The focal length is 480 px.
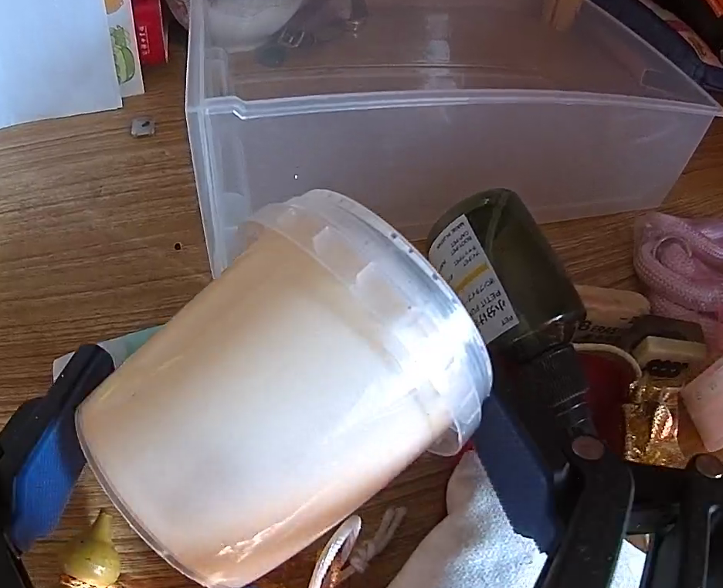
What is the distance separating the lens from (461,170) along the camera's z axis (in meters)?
0.170

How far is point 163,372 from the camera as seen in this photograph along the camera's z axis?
0.081 m

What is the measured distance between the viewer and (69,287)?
0.533 feet

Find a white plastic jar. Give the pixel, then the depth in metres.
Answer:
(283,388), 0.080 metres

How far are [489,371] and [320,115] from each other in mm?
84

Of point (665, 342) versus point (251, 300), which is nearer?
point (251, 300)

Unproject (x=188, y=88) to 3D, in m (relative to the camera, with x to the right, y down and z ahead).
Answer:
(-0.049, -0.059, 0.121)

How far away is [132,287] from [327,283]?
11.6cm

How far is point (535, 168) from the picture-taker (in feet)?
0.594

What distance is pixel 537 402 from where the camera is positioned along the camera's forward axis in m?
0.094

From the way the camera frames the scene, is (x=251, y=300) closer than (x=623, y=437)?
Yes

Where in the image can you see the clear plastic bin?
[438, 125]

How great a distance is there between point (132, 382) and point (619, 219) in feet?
0.797

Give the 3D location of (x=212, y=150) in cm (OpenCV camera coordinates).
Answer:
(-4.3, -4.2, 12.9)

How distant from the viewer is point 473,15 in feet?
0.882

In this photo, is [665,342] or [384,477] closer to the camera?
[384,477]

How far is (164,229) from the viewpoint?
18.7cm

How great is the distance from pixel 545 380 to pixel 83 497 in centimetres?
14.6

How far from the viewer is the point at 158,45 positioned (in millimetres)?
234
